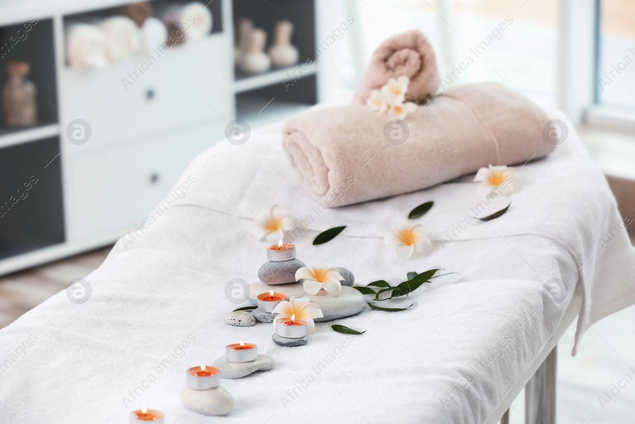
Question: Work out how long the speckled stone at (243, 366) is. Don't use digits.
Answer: seven centimetres

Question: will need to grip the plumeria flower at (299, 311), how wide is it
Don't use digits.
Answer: six centimetres

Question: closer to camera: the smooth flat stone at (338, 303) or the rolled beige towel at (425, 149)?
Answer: the smooth flat stone

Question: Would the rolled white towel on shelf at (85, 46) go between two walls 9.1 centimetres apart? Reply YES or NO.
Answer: NO

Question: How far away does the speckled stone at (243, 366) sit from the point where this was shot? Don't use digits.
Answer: one hundred thirty-four centimetres

